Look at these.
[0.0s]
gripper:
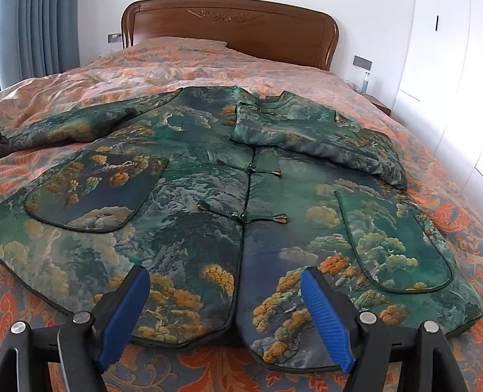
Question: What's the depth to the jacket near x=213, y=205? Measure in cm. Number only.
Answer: 23.3

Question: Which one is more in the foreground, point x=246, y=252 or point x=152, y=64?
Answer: point x=246, y=252

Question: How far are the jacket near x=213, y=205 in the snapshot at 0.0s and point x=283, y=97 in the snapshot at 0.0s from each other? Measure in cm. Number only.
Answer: 46.5

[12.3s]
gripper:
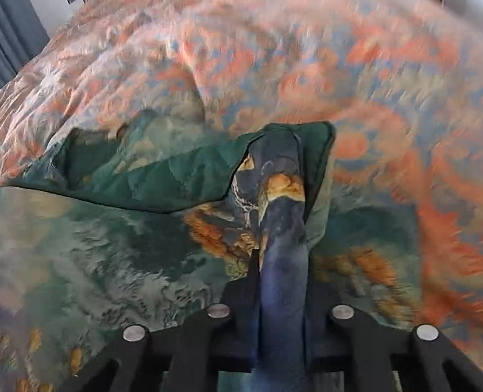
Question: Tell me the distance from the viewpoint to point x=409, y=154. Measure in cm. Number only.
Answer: 19.9

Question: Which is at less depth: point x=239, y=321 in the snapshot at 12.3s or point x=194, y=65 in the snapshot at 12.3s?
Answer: point x=239, y=321 in the snapshot at 12.3s

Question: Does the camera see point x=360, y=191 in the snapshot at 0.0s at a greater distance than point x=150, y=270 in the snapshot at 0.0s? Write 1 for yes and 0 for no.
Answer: 1

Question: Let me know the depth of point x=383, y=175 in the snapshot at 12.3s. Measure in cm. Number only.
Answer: 19.0

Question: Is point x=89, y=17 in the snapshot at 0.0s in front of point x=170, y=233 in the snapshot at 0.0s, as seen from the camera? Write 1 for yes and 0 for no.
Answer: 0

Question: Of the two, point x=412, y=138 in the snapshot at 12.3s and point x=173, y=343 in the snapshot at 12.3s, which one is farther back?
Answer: point x=412, y=138 in the snapshot at 12.3s

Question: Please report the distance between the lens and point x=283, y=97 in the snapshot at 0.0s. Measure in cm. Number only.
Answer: 58.9

